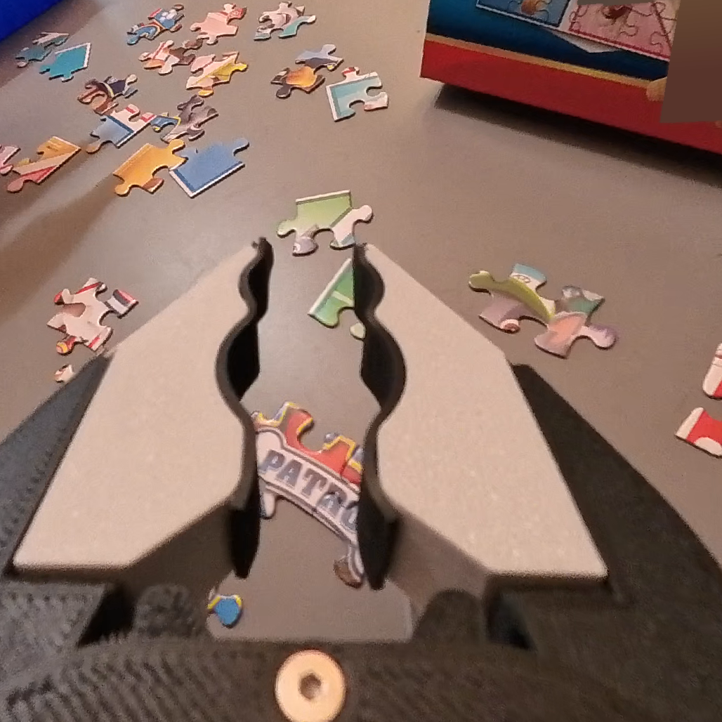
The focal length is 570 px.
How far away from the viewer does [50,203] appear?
0.334 metres

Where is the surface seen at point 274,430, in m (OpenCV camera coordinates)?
(-0.037, 0.028, 0.235)

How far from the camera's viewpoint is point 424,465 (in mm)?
79

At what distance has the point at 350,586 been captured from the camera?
0.664ft

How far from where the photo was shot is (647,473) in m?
0.207

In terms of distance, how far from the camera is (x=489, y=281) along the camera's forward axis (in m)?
0.255

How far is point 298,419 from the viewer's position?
9.29 inches

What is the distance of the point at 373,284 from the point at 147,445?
5.9 cm

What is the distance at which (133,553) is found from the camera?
0.214ft

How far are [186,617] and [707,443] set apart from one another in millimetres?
200

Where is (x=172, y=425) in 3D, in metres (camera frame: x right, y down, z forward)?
(-0.028, 0.009, 0.081)

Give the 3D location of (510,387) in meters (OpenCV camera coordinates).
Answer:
(0.023, 0.004, 0.092)

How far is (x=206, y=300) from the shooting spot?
10.6cm

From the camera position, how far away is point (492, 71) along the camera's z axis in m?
0.287
